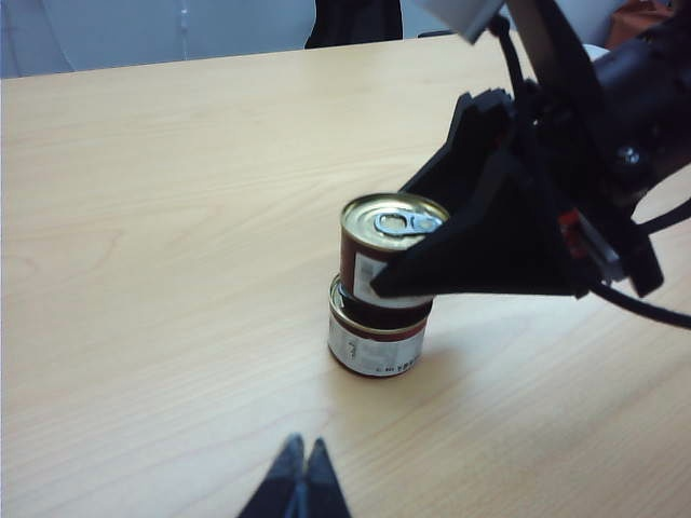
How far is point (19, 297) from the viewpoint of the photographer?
0.30 metres

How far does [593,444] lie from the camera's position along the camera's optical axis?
238 millimetres

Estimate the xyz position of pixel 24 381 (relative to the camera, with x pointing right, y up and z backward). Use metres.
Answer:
(-0.168, -0.062, -0.250)

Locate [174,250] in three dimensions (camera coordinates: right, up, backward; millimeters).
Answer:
(-125, 7, -341)

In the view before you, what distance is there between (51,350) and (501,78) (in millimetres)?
645

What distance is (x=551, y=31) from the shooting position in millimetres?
166

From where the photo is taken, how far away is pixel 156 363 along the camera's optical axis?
264 millimetres

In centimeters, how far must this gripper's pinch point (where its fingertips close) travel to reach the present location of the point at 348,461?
14.0

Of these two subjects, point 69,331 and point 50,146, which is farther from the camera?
point 50,146

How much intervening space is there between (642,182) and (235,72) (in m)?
0.58

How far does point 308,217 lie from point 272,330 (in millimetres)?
124

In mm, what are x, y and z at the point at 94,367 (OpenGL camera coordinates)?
(-137, -56, -259)

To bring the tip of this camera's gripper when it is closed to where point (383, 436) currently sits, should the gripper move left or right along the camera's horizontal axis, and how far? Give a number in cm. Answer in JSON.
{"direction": "right", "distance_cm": 2.3}

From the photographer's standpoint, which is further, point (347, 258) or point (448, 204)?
point (448, 204)

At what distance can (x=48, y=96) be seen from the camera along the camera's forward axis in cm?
54.7

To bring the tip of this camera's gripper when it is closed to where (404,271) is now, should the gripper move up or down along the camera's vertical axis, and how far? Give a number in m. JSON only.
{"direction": "up", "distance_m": 0.033}

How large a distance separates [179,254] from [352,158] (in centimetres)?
20.2

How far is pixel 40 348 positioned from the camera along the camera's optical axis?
0.877 ft

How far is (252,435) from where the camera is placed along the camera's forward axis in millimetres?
233

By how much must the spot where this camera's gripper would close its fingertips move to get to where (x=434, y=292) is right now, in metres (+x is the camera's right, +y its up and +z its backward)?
(0.045, 0.023, -0.121)

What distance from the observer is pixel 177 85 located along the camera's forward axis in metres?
0.60

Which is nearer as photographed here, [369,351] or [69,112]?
[369,351]

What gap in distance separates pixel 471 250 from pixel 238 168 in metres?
0.29

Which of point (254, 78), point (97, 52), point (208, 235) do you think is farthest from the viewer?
point (97, 52)

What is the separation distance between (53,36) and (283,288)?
1.75 metres

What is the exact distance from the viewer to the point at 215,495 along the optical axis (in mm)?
209

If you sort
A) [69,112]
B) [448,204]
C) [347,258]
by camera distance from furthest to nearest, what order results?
[69,112]
[448,204]
[347,258]
